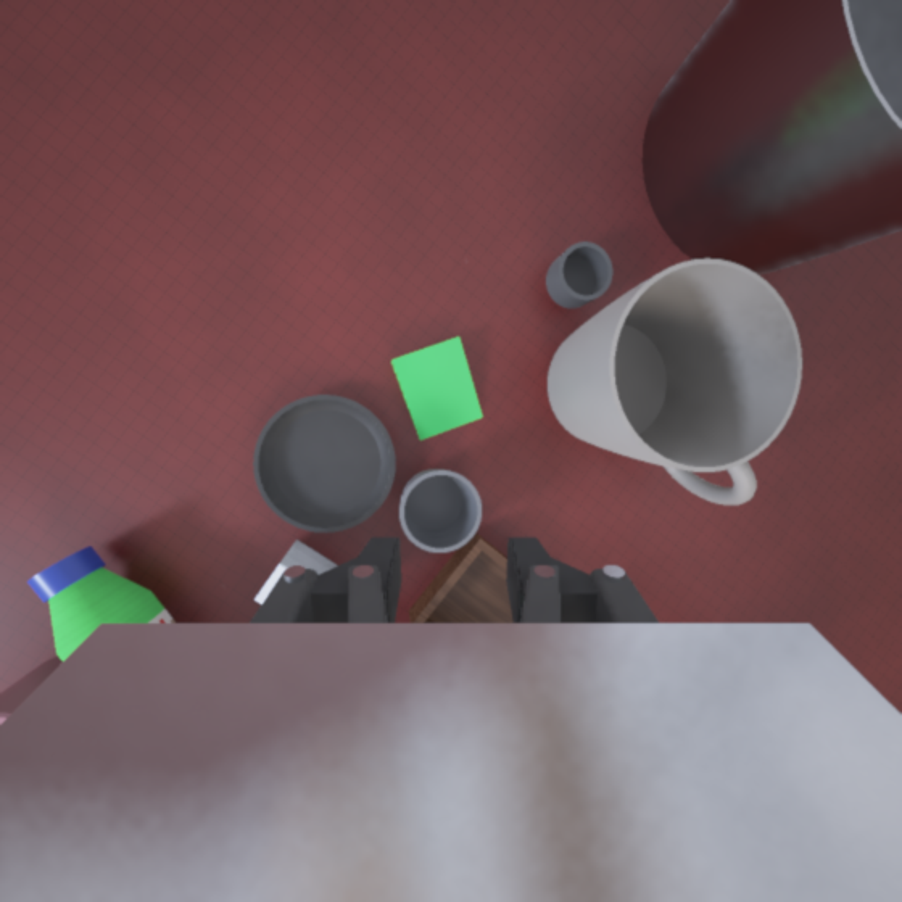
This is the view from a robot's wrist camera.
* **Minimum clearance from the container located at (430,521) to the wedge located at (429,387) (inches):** 0.8
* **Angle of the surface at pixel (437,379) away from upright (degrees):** 75
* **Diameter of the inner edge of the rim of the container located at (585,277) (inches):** 1.1
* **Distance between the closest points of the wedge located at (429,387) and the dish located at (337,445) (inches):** 0.7
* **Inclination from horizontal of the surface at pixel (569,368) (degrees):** 85
